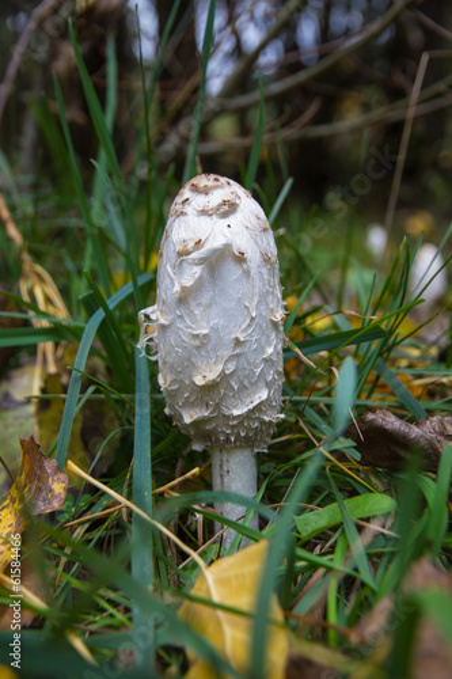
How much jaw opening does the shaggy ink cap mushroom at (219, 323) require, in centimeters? About 4.9 centimeters.
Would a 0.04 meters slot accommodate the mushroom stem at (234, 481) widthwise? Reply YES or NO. YES.
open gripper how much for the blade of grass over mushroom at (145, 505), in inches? Looks like 0.2 inches.
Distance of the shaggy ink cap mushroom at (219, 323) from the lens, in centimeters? Maybe 24.4 centimeters.
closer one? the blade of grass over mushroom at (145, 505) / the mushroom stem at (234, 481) The blade of grass over mushroom sits closer.
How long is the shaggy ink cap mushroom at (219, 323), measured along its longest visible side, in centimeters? Estimated 11.9 centimeters.
